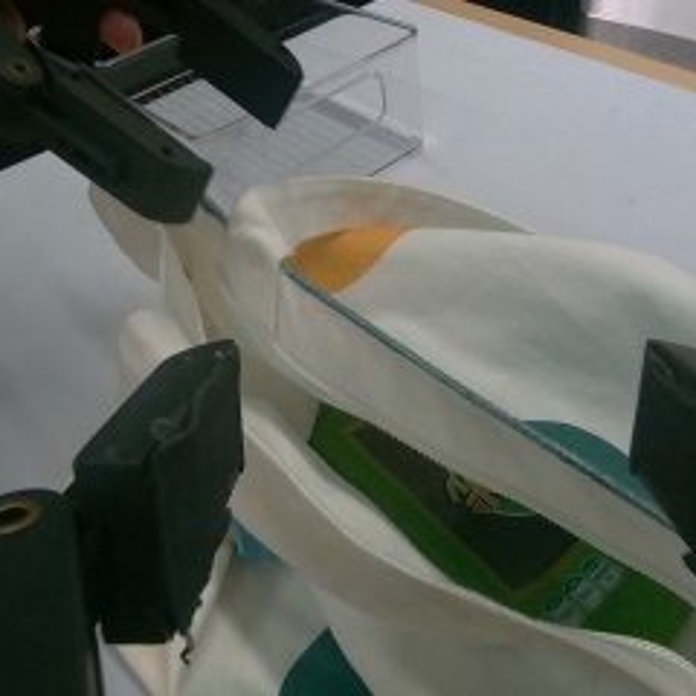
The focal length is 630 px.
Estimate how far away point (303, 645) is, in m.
0.21
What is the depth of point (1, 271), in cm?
38.6
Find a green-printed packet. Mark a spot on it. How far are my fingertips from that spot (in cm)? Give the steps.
Where the fingertips would meet: pixel (434, 384), depth: about 11.2 cm
Green-printed packet: pixel (479, 546), depth: about 22.0 cm
Ahead = object depth - fingertip depth = 22.0 - 11.2 = 10.8 cm
Right of the fingertips: about 2.4 cm
Down from the fingertips: about 6.3 cm
Total distance = sqrt(ahead^2 + right^2 + down^2) = sqrt(10.8^2 + 2.4^2 + 6.3^2) = 12.7 cm
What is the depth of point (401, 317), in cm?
25.8
